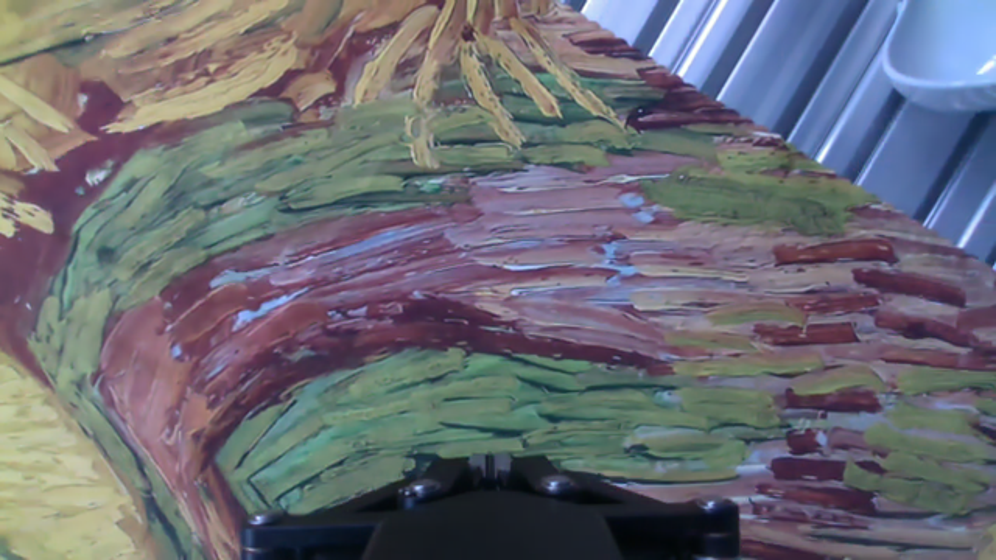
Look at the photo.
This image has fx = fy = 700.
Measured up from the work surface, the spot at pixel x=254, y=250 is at 0 cm.
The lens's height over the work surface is 35 cm.
